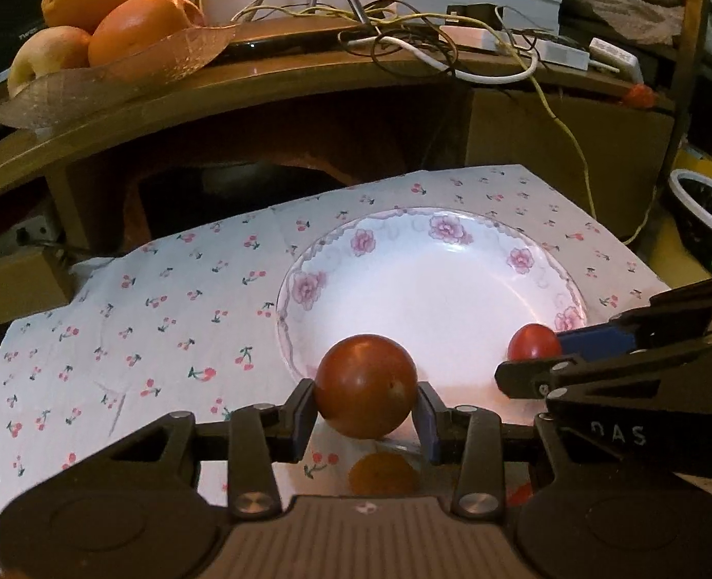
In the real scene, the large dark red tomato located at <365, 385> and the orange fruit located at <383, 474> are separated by six centimetres, point to point.
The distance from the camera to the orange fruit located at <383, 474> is fifteen centimetres.
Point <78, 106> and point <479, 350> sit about thirty-three centimetres from each other.
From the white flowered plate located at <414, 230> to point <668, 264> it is fifty-three centimetres.
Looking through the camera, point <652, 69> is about forty-seven centimetres away.
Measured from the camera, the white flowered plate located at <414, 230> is twenty-seven centimetres away.
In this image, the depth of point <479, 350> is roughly twenty-two centimetres.
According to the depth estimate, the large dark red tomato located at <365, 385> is thirteen centimetres from the camera.
